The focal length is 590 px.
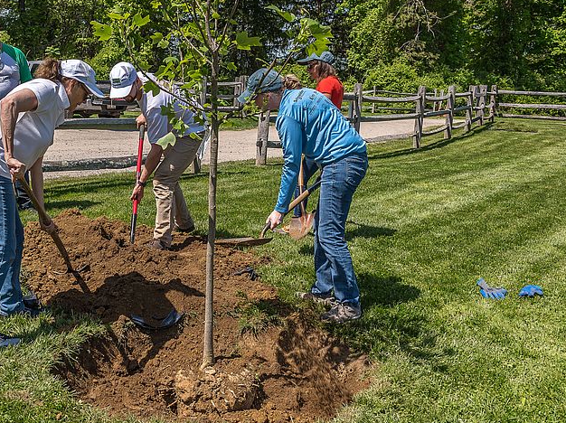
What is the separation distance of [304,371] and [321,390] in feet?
0.68

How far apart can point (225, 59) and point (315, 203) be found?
4.25 meters

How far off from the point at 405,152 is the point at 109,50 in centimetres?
1542

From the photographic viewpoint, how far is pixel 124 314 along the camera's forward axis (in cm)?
412

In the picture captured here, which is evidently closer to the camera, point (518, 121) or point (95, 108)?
point (95, 108)

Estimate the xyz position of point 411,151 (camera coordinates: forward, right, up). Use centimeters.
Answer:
(1471, 320, 149)

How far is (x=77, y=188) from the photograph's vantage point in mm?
8361

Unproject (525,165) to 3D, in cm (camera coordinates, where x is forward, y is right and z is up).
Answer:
(1258, 514, 96)

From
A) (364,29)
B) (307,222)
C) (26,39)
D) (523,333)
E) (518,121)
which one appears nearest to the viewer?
(523,333)

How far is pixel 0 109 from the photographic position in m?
3.32

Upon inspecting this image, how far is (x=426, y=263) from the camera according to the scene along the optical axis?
581 centimetres

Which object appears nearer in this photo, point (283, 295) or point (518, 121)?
point (283, 295)

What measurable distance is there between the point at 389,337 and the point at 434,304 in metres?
0.82

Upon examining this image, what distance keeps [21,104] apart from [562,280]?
4829 mm

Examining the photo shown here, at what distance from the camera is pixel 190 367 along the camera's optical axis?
370 cm

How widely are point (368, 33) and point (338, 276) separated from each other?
32.1 metres

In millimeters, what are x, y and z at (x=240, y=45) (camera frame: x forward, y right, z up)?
(2958, -215, 830)

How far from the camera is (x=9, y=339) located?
3613 mm

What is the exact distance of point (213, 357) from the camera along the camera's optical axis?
366cm

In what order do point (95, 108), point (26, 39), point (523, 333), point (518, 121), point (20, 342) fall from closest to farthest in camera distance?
point (20, 342)
point (523, 333)
point (95, 108)
point (518, 121)
point (26, 39)

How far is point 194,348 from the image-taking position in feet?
12.8

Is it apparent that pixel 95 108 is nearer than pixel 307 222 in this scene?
No

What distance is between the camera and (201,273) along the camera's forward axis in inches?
196
